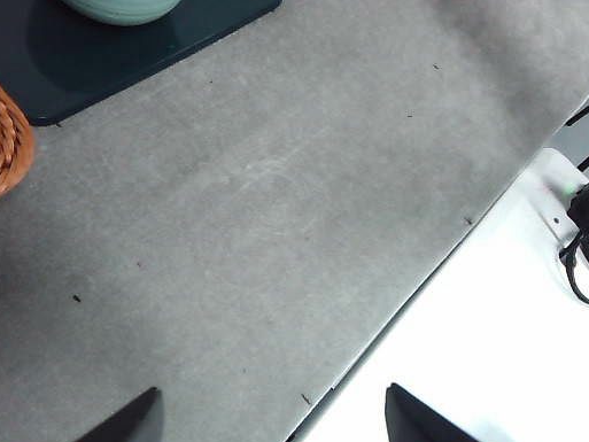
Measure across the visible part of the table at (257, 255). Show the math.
Real span ≈ 25.5 cm
Edge pixels: (91, 107), (363, 349)
Span in the image = √((363 − 91)² + (349 − 107)²) = 364 px
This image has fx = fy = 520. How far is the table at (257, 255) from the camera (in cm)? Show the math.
Distance = focal length × real span ÷ span in the image = 520 × 25.5 ÷ 364 = 36.4 cm
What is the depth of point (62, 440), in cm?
28.9
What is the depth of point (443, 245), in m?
0.43
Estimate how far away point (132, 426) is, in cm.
10.0
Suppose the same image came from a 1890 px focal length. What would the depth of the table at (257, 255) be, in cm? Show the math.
Distance = focal length × real span ÷ span in the image = 1890 × 25.5 ÷ 364 = 132.4 cm
